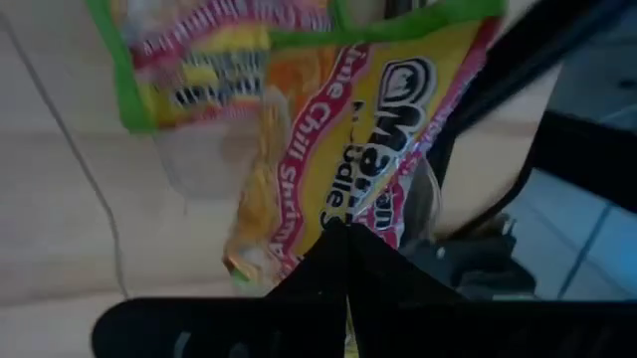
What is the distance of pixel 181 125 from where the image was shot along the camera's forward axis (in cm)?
22.5

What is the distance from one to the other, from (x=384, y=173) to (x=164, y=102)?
0.517 ft

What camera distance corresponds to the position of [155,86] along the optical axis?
0.201m

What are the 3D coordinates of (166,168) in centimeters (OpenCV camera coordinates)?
(-11.5, -1.0, 23.9)

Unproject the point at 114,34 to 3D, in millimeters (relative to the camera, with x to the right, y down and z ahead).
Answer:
(-124, -89, 192)

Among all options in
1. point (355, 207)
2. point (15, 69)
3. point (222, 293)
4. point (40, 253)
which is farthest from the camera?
point (222, 293)

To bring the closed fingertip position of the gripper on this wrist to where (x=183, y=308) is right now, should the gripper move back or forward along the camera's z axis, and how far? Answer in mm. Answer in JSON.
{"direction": "back", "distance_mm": 75}

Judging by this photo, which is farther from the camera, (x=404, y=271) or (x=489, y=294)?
(x=489, y=294)

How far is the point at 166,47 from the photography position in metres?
0.196

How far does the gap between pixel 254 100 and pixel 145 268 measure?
168 millimetres

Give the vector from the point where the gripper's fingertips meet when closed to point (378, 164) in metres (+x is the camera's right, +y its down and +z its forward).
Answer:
(0.012, -0.026, 0.013)

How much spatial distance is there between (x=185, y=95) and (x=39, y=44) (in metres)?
0.086

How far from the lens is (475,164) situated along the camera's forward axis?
1.053 feet

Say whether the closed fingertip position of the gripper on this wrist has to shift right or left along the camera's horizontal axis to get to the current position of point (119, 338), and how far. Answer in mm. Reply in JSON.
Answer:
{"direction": "left", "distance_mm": 32}

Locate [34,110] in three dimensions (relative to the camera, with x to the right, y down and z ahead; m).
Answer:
(-0.181, -0.045, 0.201)

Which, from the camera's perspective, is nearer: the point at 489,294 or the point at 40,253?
the point at 40,253

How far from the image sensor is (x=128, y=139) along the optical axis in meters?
0.224

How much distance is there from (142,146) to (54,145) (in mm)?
53

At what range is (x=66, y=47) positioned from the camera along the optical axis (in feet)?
0.635

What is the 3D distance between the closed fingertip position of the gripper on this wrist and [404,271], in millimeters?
41

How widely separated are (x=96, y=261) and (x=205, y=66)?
17.8 cm

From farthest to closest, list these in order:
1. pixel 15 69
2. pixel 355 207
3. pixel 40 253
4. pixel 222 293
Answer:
1. pixel 222 293
2. pixel 40 253
3. pixel 15 69
4. pixel 355 207

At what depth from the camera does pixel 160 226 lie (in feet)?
0.836

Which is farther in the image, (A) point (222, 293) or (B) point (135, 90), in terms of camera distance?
(A) point (222, 293)

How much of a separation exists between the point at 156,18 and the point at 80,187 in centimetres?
13.0

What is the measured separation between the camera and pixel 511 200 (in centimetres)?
35.0

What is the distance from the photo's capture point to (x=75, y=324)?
26.7 centimetres
